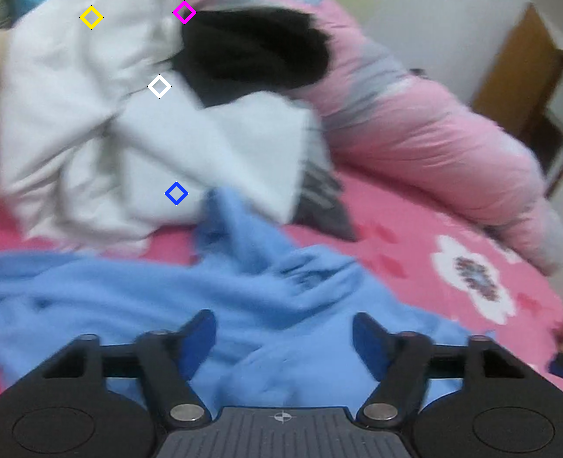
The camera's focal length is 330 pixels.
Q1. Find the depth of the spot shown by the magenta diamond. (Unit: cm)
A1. 38.8 cm

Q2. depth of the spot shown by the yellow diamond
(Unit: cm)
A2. 21.9 cm

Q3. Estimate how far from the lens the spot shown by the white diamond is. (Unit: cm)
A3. 29.1 cm

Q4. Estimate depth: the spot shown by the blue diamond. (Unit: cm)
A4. 27.3 cm

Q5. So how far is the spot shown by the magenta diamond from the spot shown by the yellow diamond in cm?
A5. 21.1 cm

